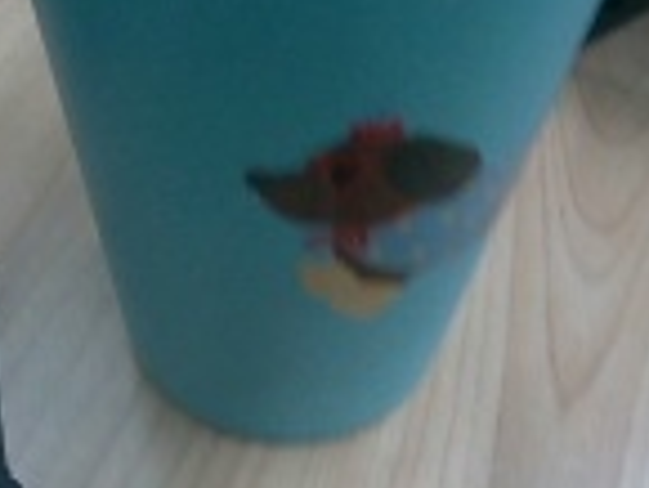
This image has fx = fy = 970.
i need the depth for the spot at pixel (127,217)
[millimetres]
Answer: 132 mm
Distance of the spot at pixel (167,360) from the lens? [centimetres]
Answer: 15.8 cm
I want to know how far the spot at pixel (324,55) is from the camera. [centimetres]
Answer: 9.7 cm
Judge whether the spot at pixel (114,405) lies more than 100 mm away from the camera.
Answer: yes
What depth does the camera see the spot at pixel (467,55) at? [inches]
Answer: 4.0 in
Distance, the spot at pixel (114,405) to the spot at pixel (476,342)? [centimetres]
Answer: 6.9 cm
